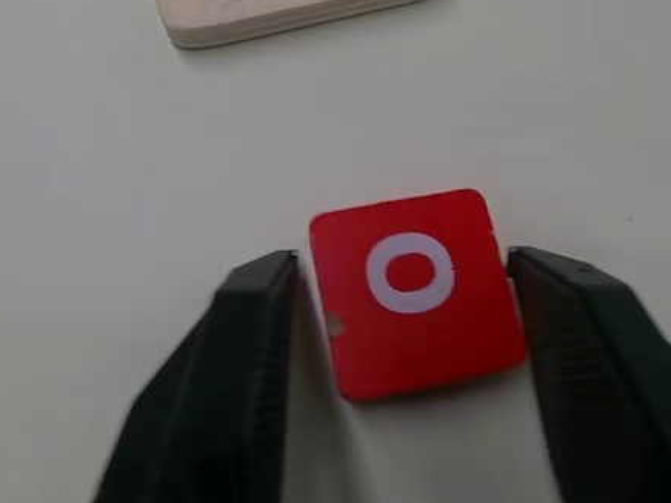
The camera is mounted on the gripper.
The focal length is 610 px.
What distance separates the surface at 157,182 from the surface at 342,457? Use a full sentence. The actual distance between the surface at 157,182 and the surface at 342,457 is close to 61 mm.
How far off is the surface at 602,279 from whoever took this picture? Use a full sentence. The depth of the surface at 602,279 is 85 mm.
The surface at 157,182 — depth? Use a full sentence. Relative to the camera, the surface at 157,182 sits at a depth of 116 mm.
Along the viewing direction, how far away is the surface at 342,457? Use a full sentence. The photo places the surface at 342,457 at a depth of 104 mm.
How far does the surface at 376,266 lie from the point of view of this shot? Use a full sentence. The photo places the surface at 376,266 at a depth of 100 mm.
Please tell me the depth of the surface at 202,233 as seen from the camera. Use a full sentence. The surface at 202,233 is at a depth of 113 mm.
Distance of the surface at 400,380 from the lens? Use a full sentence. The surface at 400,380 sits 96 mm from the camera.
